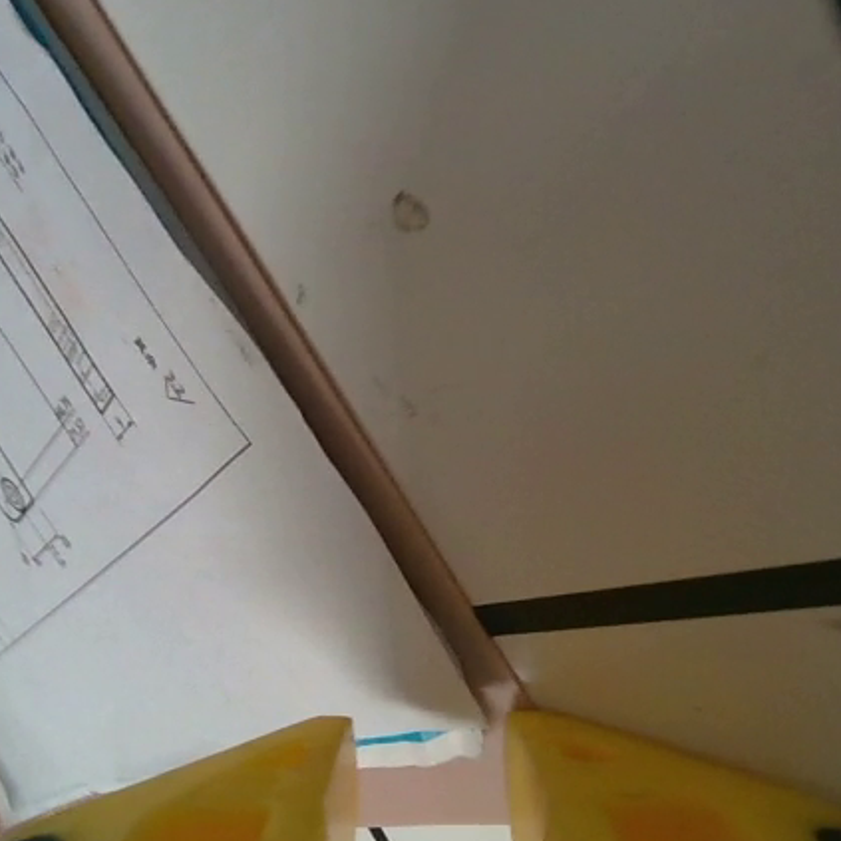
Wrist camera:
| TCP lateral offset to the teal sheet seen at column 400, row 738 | left: 4 millimeters |
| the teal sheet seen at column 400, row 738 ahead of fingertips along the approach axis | 11 millimeters |
